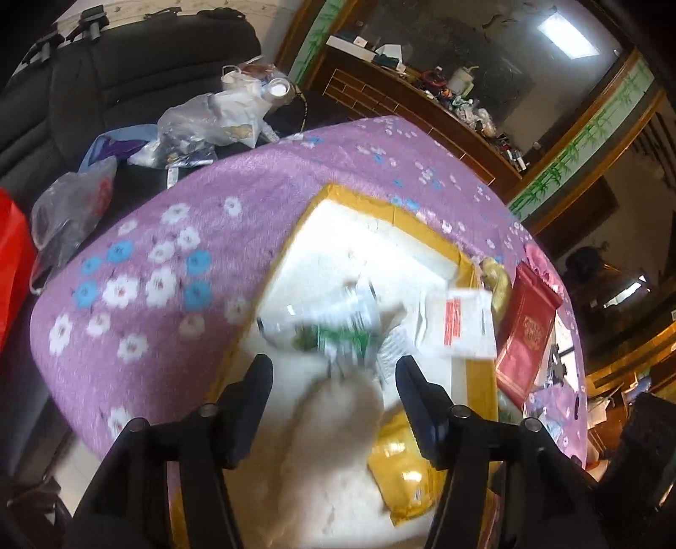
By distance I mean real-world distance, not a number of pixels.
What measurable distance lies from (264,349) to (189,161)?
0.718m

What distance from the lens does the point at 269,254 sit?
20.0 cm

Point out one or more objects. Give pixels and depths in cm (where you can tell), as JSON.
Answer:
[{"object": "long red packet", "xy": [528, 330], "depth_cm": 22.4}, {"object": "black sofa", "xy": [127, 72]}, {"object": "yellow packet", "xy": [406, 473], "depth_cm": 12.2}, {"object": "crumpled green-and-white packet", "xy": [338, 330]}]

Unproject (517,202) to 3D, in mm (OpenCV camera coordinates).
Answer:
(1052, -510, 1146)

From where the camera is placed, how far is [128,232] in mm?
150

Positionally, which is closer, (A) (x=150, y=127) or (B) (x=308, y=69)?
(A) (x=150, y=127)

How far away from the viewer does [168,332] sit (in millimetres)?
136

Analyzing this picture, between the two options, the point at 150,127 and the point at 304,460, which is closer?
the point at 304,460

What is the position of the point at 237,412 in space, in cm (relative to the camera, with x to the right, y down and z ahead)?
(-3.1, 3.9, 7.3)

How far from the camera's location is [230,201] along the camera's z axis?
0.205 metres

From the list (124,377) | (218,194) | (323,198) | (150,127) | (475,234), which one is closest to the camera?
(124,377)

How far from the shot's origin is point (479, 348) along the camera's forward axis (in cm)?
19.8

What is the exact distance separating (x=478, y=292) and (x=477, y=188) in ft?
1.616

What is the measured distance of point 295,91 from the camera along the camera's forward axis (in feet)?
2.894

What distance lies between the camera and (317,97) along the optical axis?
1.046 m

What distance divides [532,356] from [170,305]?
1.099 ft

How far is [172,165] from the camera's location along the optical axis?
0.578m

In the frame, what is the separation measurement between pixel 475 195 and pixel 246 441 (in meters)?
0.663
